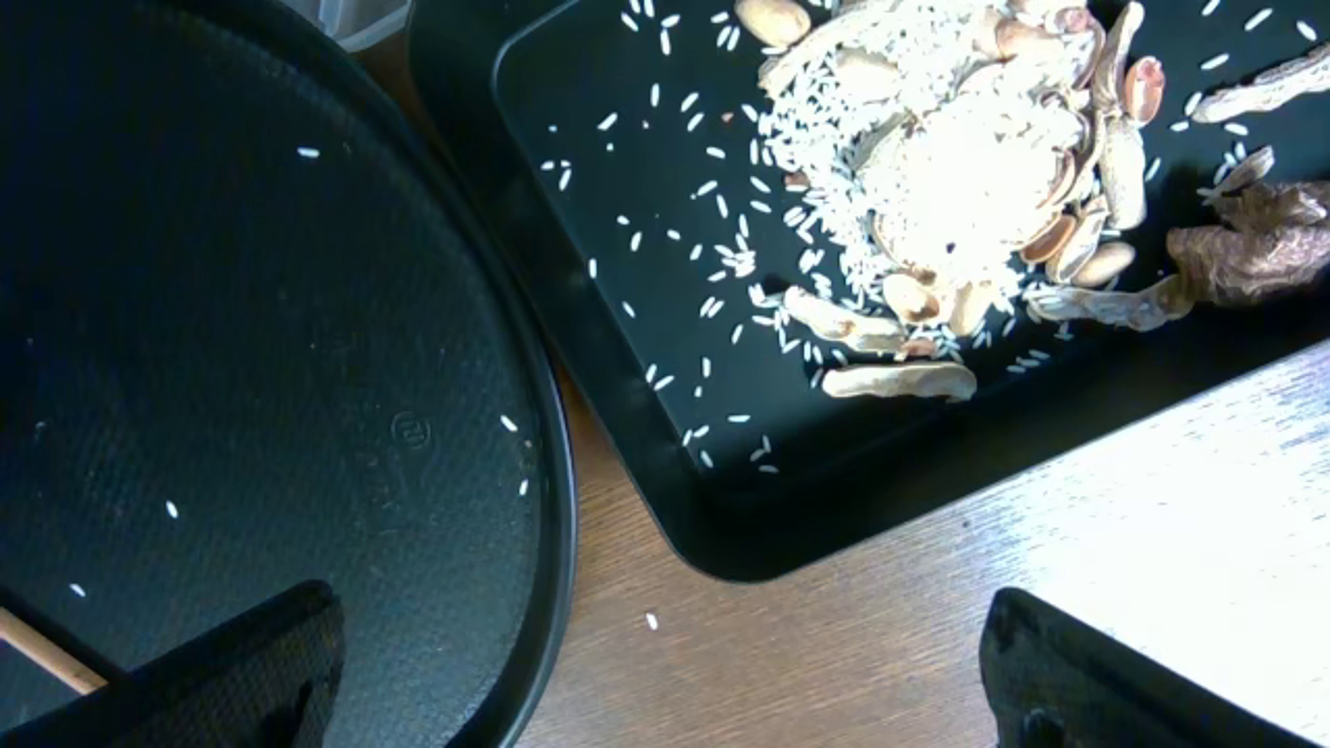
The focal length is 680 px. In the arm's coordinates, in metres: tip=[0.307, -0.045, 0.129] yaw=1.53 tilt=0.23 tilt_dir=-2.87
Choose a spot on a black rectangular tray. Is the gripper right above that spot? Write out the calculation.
Black rectangular tray: at (880, 458)
Where the gripper would land: (690, 394)
Error right in the image: about 0.063 m
Error up in the image: about -0.019 m
Image right, in the arm's axes = (cos(yaw), sin(yaw)) = (cos(1.53), sin(1.53)) = (0.041, 0.999)
Image up, in the arm's axes = (-sin(yaw), cos(yaw)) = (-0.999, 0.041)
Move = error right * image right + error up * image up = 0.063 * (0.041, 0.999) + (-0.019) * (-0.999, 0.041) = (0.022, 0.062) m
Goal = tip + move = (0.307, -0.045) + (0.022, 0.062) = (0.329, 0.017) m
Length of the move = sqrt(0.022^2 + 0.062^2) = 0.066 m
Lined up (within 0.02 m)? 0.066 >= 0.02, so no
